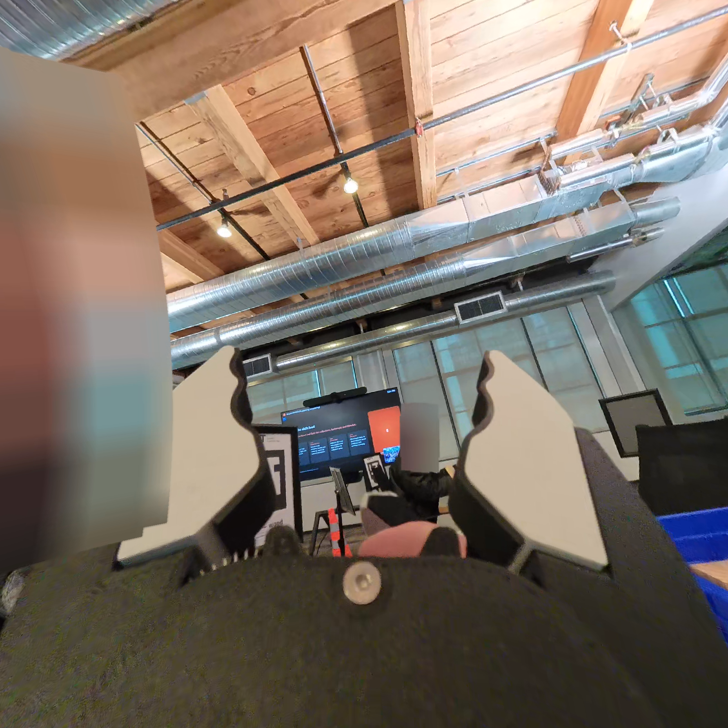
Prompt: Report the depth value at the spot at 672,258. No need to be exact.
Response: 342 cm

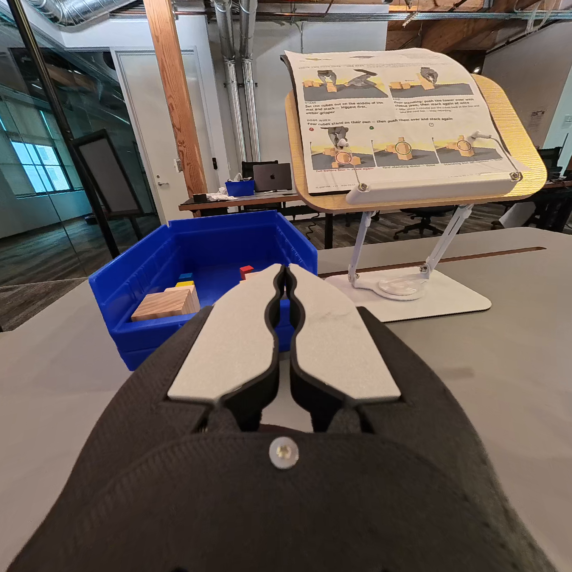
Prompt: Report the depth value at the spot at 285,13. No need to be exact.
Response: 318 cm

